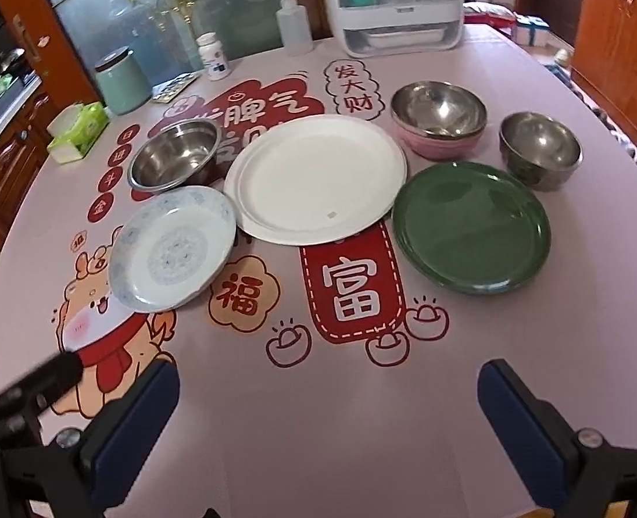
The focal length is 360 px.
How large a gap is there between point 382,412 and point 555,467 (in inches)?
9.32

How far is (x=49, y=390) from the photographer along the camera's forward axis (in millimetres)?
112

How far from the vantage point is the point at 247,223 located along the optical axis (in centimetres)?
40.6

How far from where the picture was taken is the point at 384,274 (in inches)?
13.93

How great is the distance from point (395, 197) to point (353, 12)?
1.267 ft

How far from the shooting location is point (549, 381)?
26.1cm

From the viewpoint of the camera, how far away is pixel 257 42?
2.347ft

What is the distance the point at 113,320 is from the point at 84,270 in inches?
4.69

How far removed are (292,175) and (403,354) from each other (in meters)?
0.265

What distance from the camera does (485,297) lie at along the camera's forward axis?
0.319m

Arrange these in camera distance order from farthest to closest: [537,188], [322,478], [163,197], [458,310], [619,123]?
[619,123], [163,197], [537,188], [458,310], [322,478]

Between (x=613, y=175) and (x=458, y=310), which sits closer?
(x=458, y=310)

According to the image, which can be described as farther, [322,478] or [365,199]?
[365,199]

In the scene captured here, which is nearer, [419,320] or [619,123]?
[419,320]

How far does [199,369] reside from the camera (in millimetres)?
330

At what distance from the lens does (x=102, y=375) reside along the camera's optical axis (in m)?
0.341

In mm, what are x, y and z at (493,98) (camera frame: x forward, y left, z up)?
(486, -283, 262)

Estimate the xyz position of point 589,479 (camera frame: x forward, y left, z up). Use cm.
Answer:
(4.9, -5.9, -4.9)

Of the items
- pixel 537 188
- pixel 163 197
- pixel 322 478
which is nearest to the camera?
pixel 322 478

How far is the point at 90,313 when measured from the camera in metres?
0.392

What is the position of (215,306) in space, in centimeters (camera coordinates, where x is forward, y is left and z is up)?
(36.8, 11.1, -5.0)

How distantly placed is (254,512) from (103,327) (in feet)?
0.924

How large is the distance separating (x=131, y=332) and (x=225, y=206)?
187 mm
